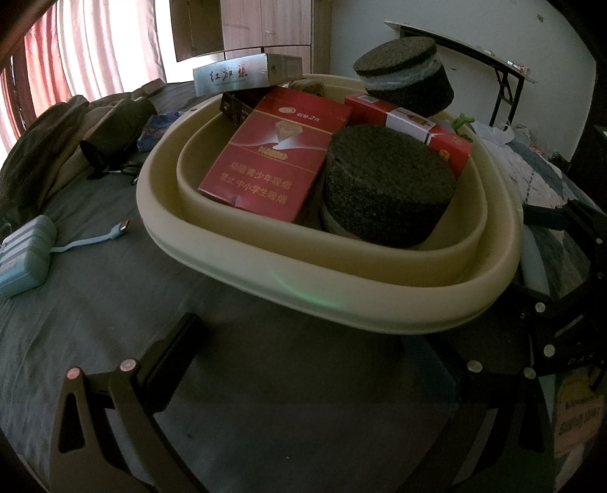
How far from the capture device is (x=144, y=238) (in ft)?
0.440

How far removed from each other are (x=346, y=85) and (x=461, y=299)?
251 millimetres

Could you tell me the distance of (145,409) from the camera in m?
0.045

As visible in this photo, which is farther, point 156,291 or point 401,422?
point 156,291

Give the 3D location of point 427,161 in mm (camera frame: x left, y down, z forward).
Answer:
(-61, -43, 95)

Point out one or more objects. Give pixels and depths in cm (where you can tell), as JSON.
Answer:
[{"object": "long red box", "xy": [414, 133], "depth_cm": 10.9}, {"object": "silver-white box", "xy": [235, 76], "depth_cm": 10.6}, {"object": "bed", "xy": [95, 288]}, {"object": "dark foam disc", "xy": [386, 190], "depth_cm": 7.9}, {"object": "large red carton", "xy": [272, 158], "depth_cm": 10.6}, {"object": "blue power bank", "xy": [23, 255]}]

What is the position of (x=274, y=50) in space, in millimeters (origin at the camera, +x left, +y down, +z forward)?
(183, -1436, 1219)

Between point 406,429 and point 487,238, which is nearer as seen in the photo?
point 406,429

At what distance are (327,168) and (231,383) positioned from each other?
10.3 cm

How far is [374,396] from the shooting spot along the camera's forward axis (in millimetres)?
85

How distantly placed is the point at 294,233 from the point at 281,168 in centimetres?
4.1

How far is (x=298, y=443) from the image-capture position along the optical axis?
72mm

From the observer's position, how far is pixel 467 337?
0.093 m

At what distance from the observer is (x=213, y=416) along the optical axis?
0.078 meters

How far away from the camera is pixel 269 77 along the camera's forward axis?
0.345ft

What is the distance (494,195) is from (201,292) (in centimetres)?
18.6

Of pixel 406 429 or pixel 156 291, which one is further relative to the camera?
pixel 156 291

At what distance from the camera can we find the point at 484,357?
0.085 metres
